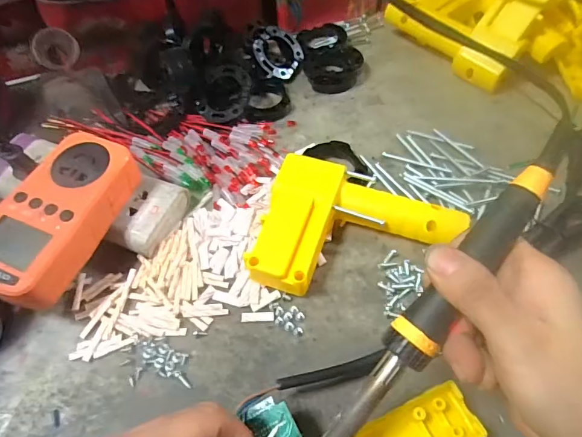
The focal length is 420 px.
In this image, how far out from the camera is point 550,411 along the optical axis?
17.3 centimetres

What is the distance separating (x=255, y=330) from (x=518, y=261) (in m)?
0.175

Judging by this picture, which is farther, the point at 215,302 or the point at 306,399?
the point at 215,302

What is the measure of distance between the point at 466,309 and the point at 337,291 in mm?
133

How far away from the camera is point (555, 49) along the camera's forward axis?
423mm

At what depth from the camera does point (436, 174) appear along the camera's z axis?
37.4cm

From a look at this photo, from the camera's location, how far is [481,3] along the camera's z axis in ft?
1.508

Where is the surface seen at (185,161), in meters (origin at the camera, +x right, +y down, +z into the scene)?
(-0.092, -0.050, 0.369)

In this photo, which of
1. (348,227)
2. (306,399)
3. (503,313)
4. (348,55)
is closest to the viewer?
(503,313)

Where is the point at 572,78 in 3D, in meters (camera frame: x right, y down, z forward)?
(0.280, -0.139, 0.421)

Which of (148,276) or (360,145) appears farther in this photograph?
(360,145)

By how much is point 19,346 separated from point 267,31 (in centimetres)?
36.8

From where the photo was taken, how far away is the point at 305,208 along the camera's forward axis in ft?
1.049

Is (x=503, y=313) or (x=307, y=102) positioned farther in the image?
(x=307, y=102)

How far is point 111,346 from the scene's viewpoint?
0.966 feet

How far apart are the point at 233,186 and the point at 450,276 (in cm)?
21.7

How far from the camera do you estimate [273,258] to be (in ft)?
0.983

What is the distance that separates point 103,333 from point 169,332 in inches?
1.84

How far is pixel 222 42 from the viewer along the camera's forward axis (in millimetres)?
482

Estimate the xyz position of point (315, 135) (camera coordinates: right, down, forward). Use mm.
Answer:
(24, -80, 411)

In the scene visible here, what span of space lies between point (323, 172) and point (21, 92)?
342 millimetres

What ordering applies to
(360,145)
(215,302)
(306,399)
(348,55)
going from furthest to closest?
(348,55)
(360,145)
(215,302)
(306,399)

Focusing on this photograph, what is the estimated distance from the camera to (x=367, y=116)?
42.1cm
